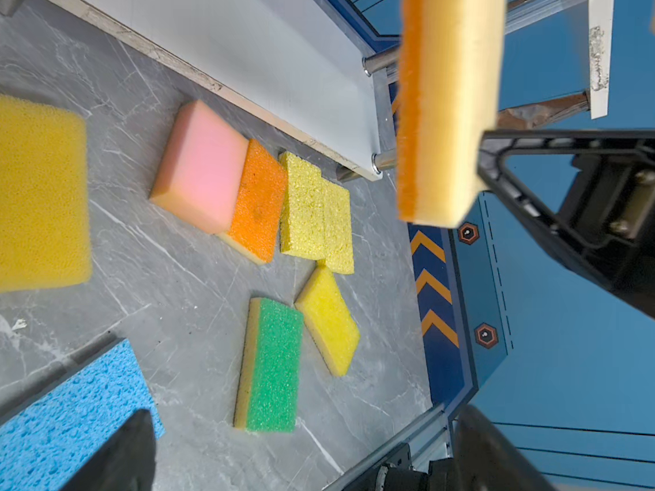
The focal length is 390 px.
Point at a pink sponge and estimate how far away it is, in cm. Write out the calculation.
Location: (195, 189)
Edges: (186, 221), (221, 119)
Size in pixels = √((221 − 186)² + (221 − 119)²) = 108 px
True size ≈ 10.1 cm
Depth = focal length × true size / size in pixels = 390 × 10.1 / 108 = 36.5 cm
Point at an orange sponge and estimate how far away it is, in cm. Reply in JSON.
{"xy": [253, 233], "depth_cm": 40.7}
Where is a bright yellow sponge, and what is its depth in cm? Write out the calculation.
Location: (303, 208)
Edges: (302, 159), (303, 257)
Size in pixels = √((303 − 302)² + (257 − 159)²) = 98 px
True size ≈ 12.2 cm
Depth = focal length × true size / size in pixels = 390 × 12.2 / 98 = 48.6 cm
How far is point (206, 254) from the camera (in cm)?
37.6
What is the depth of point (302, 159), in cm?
51.9
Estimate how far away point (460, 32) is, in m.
0.118
